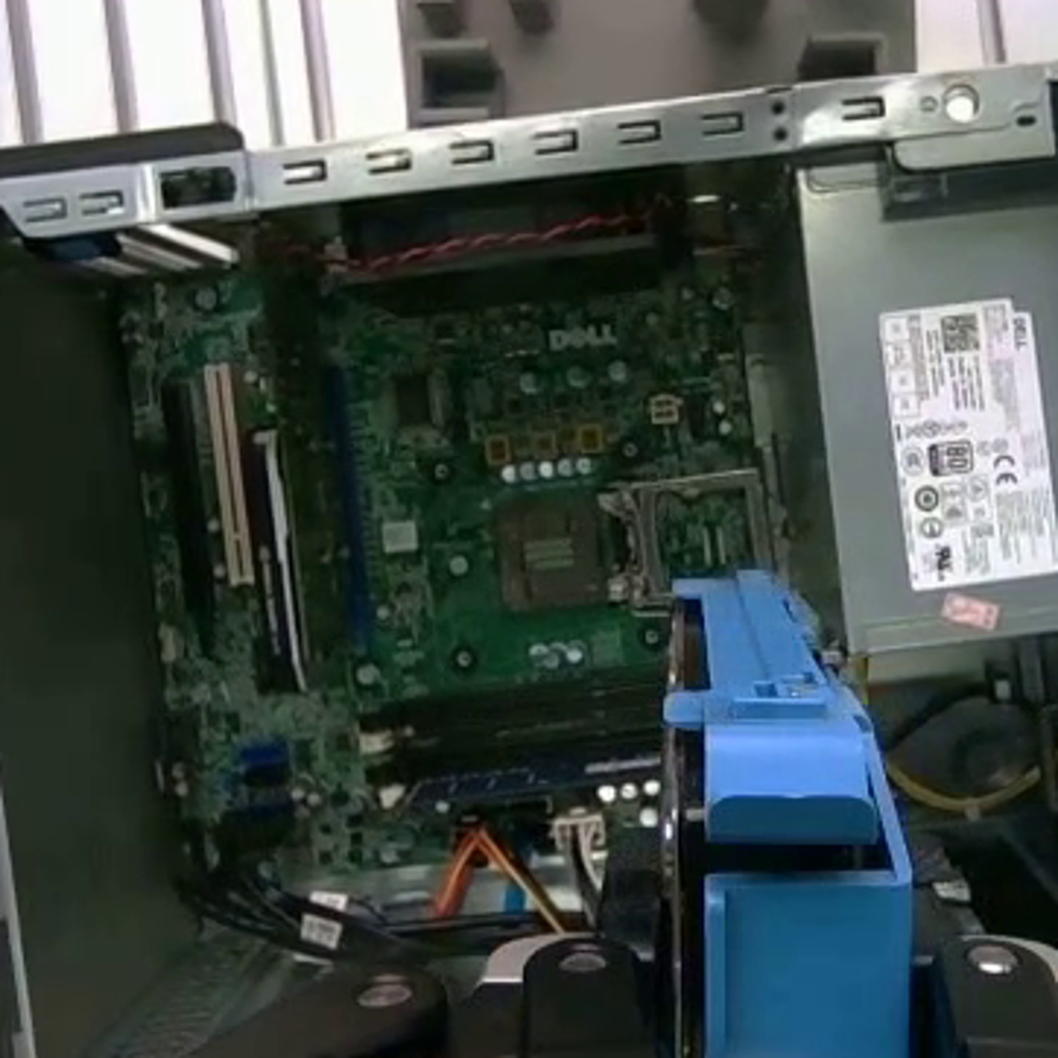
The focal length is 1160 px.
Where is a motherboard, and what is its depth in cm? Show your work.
Location: (436, 495)
Opposite edges: (152, 582), (772, 522)
Size in pixels = √((772 - 152)² + (582 - 522)²) = 623 px
Actual size ≈ 24.5 cm
Depth = focal length × actual size / size in pixels = 1160 × 24.5 / 623 = 45.6 cm
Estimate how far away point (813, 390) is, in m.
0.336
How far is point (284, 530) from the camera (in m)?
0.388
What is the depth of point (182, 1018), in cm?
39.0
